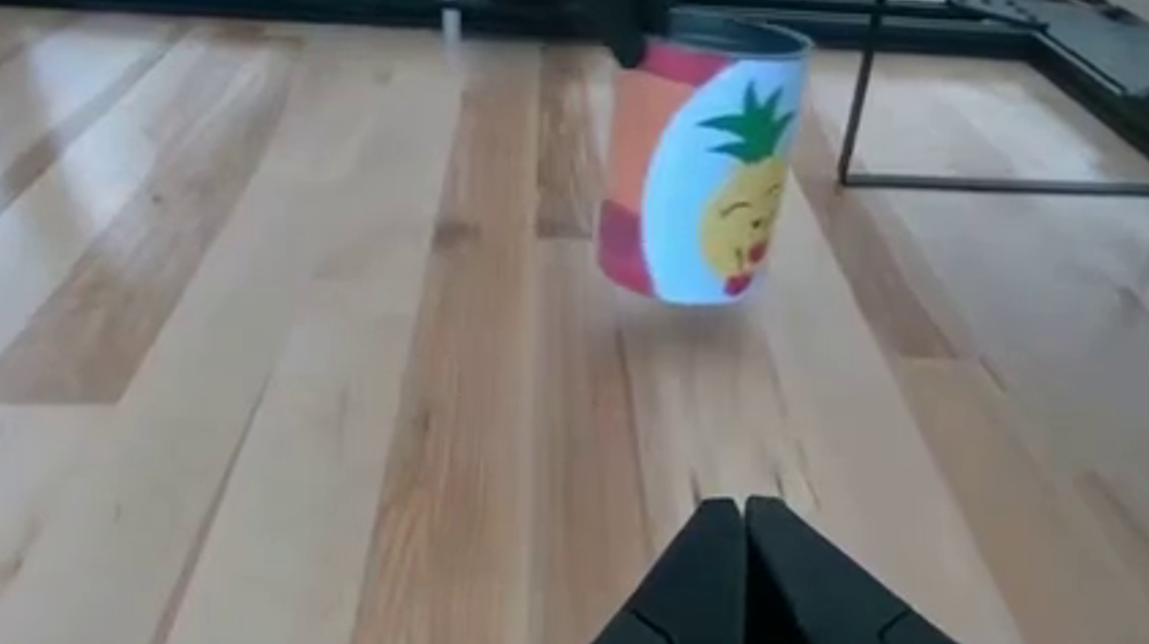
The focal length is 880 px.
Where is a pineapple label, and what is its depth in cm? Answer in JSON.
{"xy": [705, 113], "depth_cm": 27.4}
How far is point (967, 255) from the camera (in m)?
0.405
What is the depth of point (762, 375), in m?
0.321
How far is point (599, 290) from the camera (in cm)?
35.6
